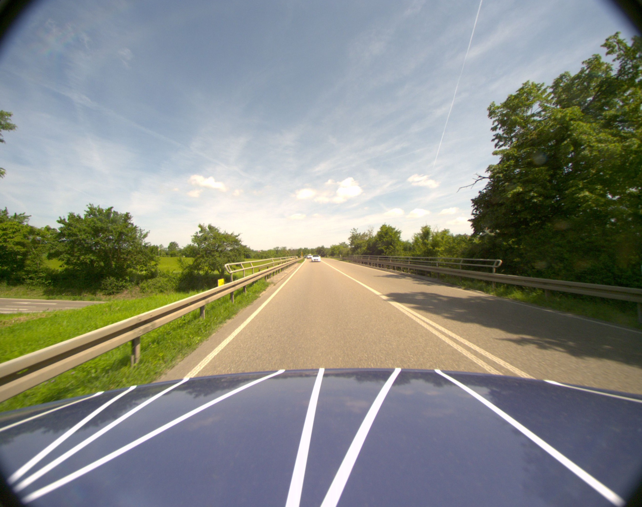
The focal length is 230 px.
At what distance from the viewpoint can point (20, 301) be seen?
2677 centimetres

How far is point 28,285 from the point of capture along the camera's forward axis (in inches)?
1217

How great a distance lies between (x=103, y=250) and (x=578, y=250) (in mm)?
42549

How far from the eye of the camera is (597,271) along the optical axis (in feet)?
23.5

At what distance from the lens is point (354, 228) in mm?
48432

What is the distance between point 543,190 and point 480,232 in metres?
3.25

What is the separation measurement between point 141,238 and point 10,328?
32.3 meters

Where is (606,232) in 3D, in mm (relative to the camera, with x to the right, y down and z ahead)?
(8797, -723, 6970)

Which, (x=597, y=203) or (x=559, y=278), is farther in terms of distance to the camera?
(x=559, y=278)

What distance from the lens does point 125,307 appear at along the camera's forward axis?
8.94 m

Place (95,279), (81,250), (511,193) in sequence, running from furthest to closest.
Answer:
(95,279)
(81,250)
(511,193)

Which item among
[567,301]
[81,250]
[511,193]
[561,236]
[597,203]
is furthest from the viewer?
[81,250]

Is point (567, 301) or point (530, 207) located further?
point (530, 207)

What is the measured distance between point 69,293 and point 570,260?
158 ft

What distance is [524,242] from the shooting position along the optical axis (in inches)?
419

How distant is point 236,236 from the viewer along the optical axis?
32.3 metres

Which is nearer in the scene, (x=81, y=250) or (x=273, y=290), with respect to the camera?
(x=273, y=290)

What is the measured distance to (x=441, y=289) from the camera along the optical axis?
10.5 meters

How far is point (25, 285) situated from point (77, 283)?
6531 mm

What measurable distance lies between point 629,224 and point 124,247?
42.0m

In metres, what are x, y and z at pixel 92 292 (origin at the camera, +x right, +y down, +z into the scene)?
(-31.16, 5.02, 30.57)

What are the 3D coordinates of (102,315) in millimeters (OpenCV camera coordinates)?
(-7547, 2018, 7733)

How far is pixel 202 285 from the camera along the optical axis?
3314cm
